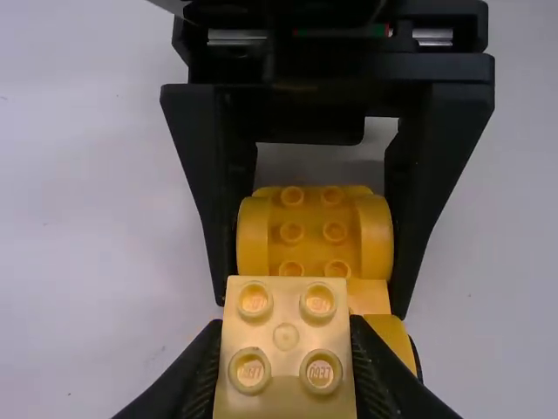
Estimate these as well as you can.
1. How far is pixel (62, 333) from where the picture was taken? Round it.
About 5 in
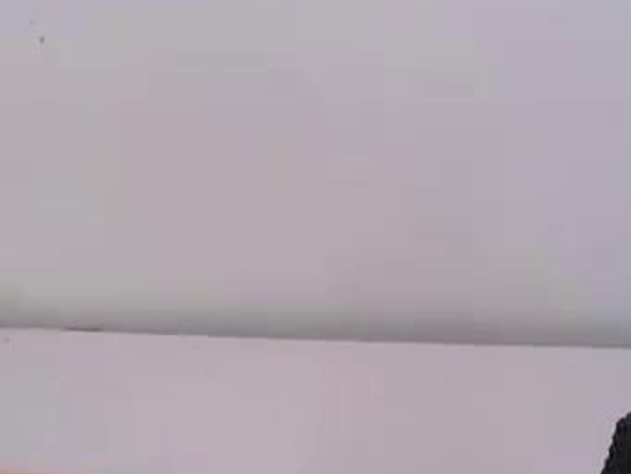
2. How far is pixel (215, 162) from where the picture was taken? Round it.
About 24 in
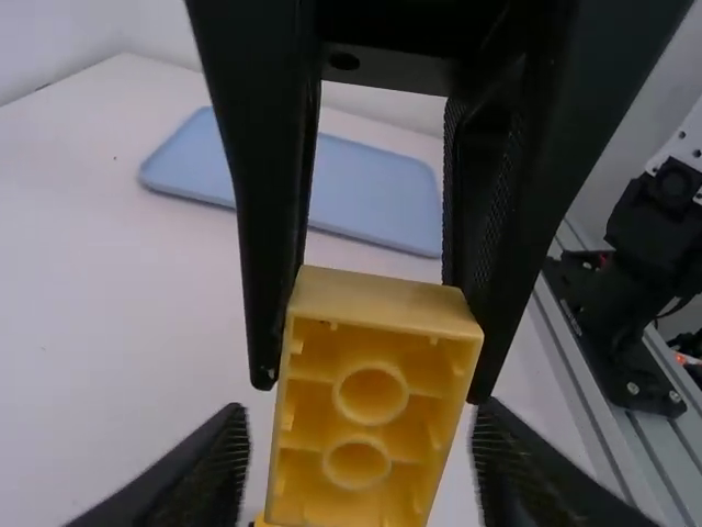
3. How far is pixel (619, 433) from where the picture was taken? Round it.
About 14 in
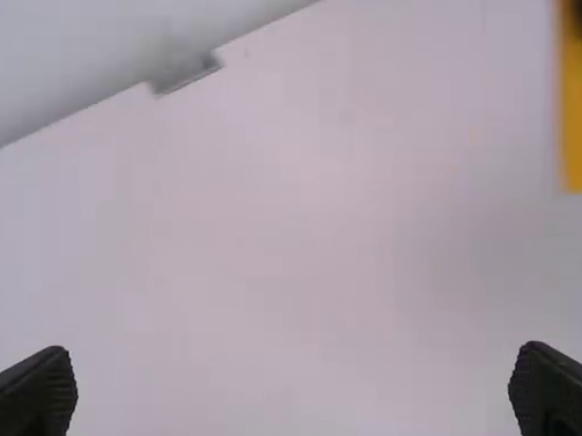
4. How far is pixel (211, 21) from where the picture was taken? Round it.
About 16 in
